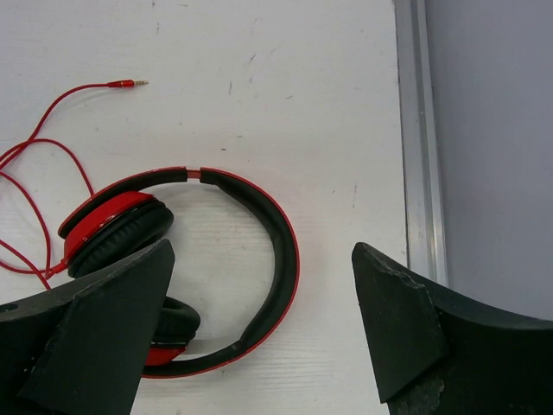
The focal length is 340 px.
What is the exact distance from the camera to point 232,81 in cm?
36.1

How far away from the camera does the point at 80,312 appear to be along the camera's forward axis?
8.0 cm

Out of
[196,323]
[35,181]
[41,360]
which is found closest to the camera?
[41,360]

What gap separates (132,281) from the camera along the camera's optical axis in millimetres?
110

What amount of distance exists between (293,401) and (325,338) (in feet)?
0.210

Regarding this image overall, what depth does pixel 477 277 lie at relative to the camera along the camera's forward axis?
1.125 feet

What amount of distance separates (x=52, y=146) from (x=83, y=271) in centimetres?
16.1

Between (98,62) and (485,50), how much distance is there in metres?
0.399

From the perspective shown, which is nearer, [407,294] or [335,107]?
[407,294]

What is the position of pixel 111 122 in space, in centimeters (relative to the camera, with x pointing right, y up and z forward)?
(-16.8, 9.1, 34.0)

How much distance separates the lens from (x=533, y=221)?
282 millimetres

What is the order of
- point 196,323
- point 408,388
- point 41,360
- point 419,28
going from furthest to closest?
point 419,28
point 196,323
point 408,388
point 41,360

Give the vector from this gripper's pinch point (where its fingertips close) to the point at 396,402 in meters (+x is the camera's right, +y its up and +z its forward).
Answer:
(0.042, -0.040, -0.050)

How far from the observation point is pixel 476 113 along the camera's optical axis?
13.84 inches

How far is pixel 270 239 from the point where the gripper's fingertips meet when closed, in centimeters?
18.6

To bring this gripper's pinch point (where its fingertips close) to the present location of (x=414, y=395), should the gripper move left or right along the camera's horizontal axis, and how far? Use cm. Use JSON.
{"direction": "right", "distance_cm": 4.2}

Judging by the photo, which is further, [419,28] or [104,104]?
[419,28]

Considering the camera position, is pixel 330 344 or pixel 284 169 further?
pixel 284 169

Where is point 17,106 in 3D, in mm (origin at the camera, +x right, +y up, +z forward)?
(-258, 105, 333)

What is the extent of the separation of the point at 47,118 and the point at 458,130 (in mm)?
436

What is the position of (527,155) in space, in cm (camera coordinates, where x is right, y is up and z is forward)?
(21.8, 5.0, 29.1)

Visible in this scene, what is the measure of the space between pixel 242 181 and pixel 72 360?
0.237 m

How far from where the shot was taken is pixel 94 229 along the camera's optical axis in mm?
239

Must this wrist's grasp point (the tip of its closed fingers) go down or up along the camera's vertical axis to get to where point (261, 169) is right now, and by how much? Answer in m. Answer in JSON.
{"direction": "up", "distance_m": 0.060}

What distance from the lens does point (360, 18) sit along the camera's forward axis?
1.280 feet

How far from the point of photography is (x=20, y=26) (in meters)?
0.347

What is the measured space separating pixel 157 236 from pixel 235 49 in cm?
21.9
